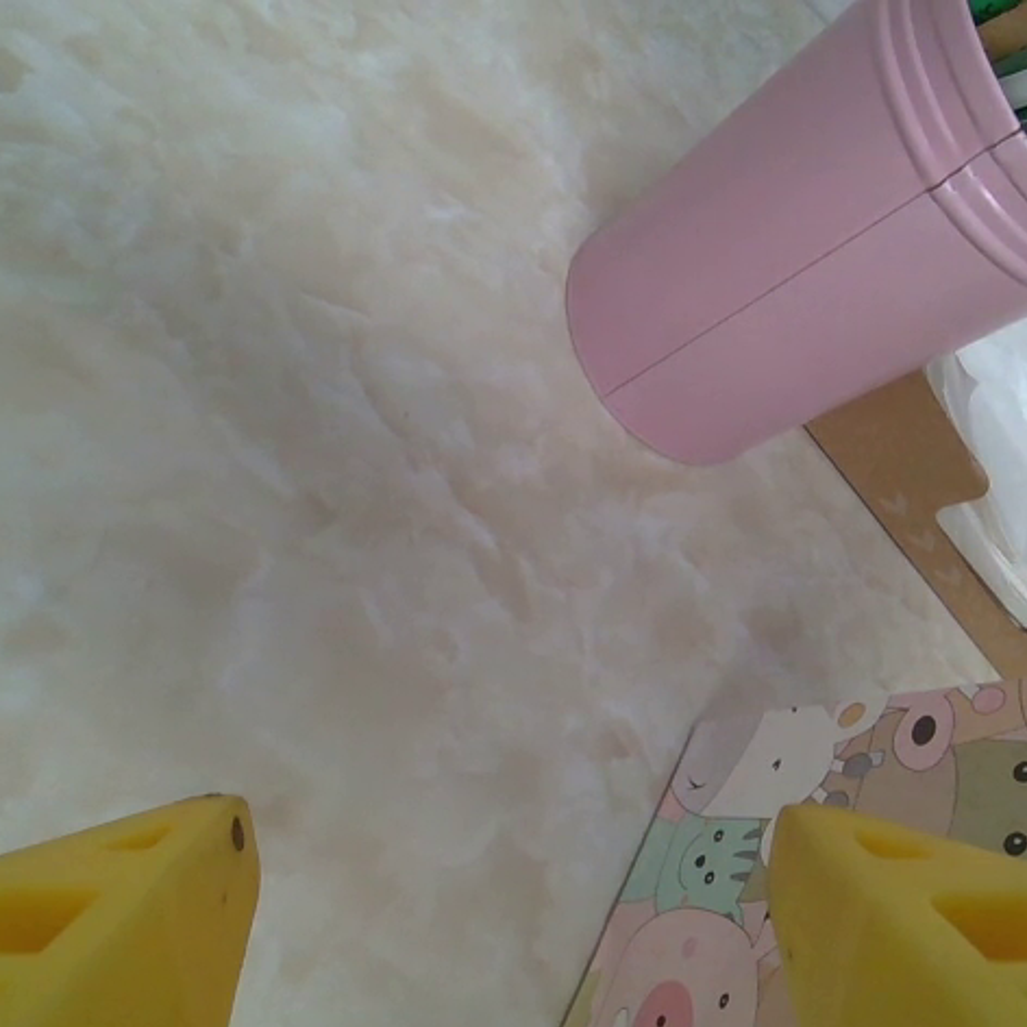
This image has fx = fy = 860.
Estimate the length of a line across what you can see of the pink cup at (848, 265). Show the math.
Actual size ≈ 9.5 cm
Endpoints: (762, 87), (901, 375)
Size in the image = √((901 - 762)² + (375 - 87)²) = 320 px
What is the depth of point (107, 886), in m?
0.070
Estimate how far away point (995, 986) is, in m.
0.057
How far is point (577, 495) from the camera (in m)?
0.299
